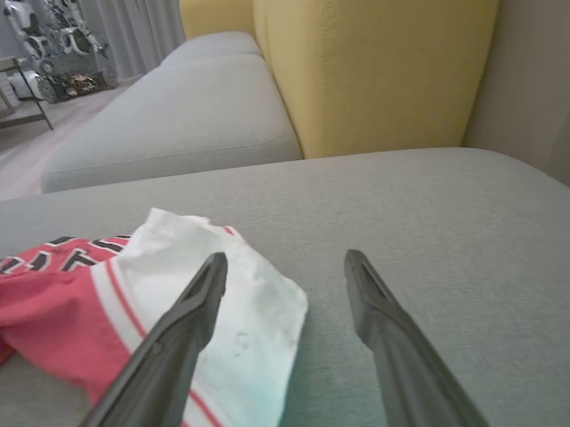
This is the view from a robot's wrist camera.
Q1. Estimate the extra distance from the camera to the spot at x=399, y=15 compared with the spot at x=39, y=404. I need it in millimetres. Just the number.
A1. 282

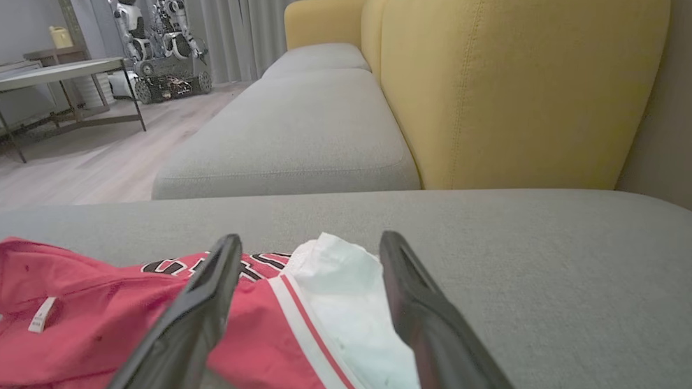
Q2. Estimate the extra distance from the camera to the spot at x=327, y=1 compared with the spot at x=17, y=252. I need it in millimetres. Just the number.
A2. 2459

